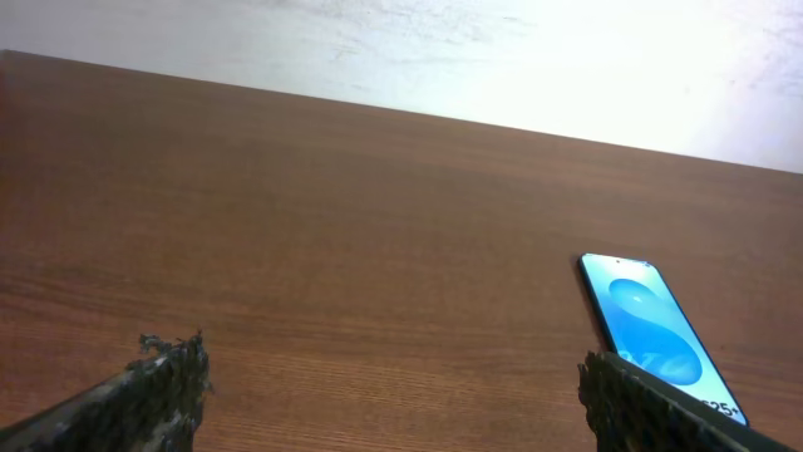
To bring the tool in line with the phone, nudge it right.
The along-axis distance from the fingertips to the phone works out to 18 cm.
